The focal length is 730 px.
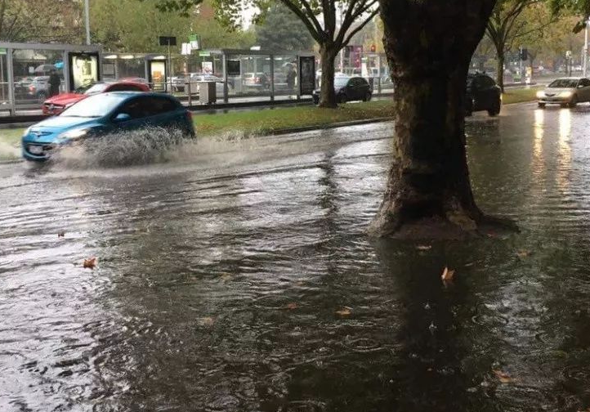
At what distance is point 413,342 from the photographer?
5075 millimetres

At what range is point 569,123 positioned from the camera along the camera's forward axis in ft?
85.5

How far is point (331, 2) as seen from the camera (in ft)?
95.3

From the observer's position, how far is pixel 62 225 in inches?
366

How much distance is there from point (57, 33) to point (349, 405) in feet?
185

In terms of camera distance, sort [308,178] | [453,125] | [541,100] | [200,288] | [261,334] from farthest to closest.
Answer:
[541,100], [308,178], [453,125], [200,288], [261,334]

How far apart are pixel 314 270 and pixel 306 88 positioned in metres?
33.3

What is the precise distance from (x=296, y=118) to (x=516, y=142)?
8.83m

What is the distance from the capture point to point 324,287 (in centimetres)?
641

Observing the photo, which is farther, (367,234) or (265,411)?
(367,234)

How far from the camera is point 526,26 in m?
58.1

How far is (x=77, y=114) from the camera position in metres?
16.0

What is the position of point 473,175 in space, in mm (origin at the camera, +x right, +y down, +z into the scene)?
(3198, -549, 13134)

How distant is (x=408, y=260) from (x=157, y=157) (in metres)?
10.1

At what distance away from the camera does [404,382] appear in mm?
4412

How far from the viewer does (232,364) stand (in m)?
4.72

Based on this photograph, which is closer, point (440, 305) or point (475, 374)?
point (475, 374)

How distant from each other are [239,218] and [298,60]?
3034 cm

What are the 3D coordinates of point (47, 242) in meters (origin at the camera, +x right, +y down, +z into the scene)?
(-2.79, 0.41, 8.32)

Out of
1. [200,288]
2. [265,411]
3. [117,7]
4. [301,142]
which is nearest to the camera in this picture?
[265,411]

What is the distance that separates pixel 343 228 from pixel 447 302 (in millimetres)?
3023

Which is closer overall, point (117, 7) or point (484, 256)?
point (484, 256)

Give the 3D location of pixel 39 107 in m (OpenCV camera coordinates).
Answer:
(-10.49, -4.04, 30.23)
